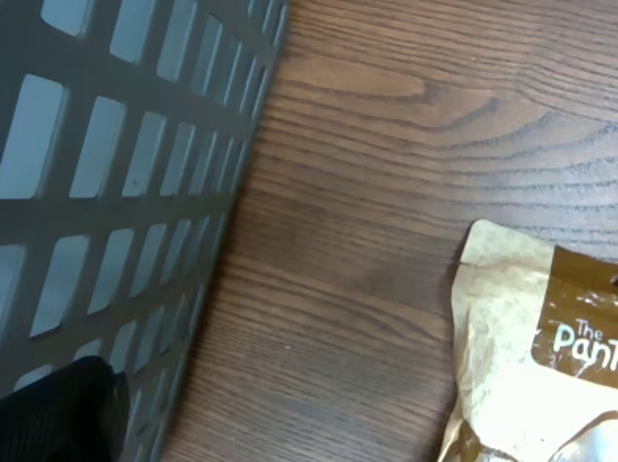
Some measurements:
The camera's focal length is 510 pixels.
**In the gripper frame, what's the up/down move from the current aim to the grey basket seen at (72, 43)? Roughly is fine.**
6 centimeters up

**The brown snack bag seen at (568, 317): nearer than 10 centimeters to the end effector's fingertips?**
no

**how far sideways is the grey basket from the tool tip
Roughly is fine.**
6 centimeters to the left

**fingertips to the grey basket, forward component along the tool axis only? Roughly is fine.**
roughly 4 centimeters

